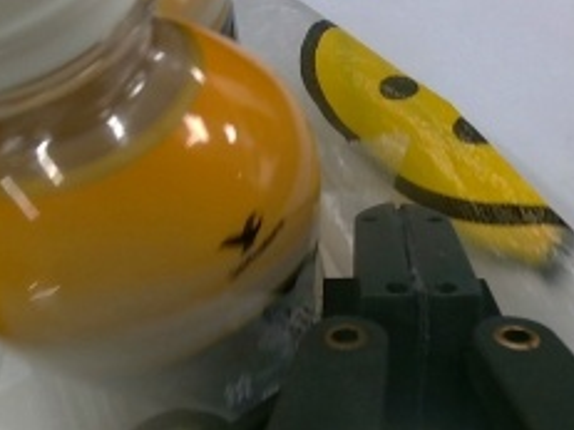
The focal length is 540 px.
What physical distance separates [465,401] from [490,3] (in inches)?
10.64

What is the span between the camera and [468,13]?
287 mm

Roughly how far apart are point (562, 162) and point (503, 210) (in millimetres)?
71

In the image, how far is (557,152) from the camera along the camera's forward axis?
0.732 feet

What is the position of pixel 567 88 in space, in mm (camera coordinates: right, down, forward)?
(133, -60, 243)

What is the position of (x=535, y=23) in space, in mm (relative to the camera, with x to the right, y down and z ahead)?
(132, -102, 272)

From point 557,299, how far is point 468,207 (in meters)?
0.042

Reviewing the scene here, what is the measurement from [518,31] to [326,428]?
0.895 ft

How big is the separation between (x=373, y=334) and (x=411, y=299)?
0.010 metres

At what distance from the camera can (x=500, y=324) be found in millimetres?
71

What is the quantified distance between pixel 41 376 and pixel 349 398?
0.626ft

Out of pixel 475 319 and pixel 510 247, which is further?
pixel 510 247

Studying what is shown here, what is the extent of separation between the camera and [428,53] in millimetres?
275

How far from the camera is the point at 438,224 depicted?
10.2 centimetres

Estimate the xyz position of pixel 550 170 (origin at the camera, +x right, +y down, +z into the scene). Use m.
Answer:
(0.112, -0.019, 0.219)

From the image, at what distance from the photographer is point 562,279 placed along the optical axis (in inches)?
6.69

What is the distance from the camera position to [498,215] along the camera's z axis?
171 millimetres

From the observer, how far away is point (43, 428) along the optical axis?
7.98 inches

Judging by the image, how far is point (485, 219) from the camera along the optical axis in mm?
171
